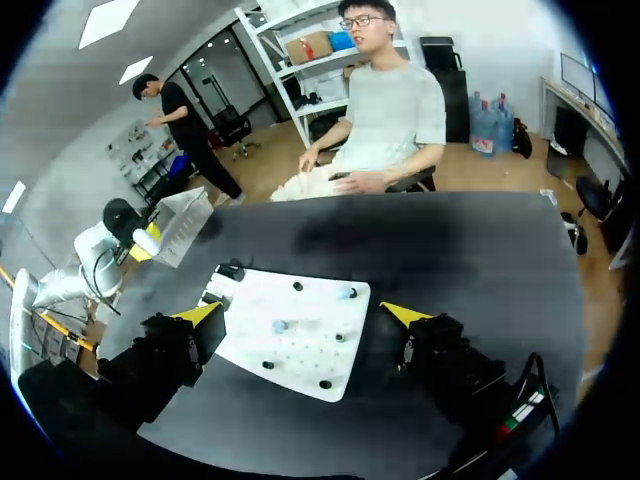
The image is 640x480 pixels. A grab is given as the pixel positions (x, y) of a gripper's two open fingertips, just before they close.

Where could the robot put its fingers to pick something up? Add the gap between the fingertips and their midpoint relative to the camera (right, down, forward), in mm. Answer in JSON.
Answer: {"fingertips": [[228, 285], [238, 265]], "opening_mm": 41, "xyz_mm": [-134, 76, 360]}

